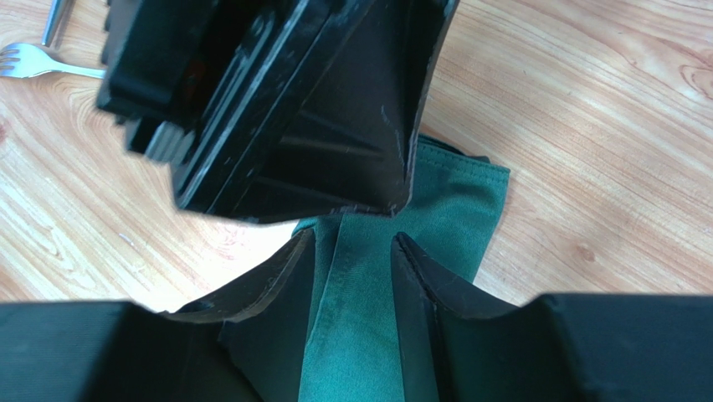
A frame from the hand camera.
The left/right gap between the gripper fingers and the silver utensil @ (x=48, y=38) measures 20.5 centimetres to the left.
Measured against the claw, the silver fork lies left.
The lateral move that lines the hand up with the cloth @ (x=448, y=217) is 4.7 centimetres to the right.
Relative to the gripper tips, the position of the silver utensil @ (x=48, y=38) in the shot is higher.
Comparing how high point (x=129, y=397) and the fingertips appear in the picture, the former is lower.
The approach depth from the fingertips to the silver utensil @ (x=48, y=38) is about 15.5 centimetres.
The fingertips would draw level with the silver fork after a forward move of 13.7 centimetres.
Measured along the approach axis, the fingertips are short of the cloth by 2.2 centimetres.
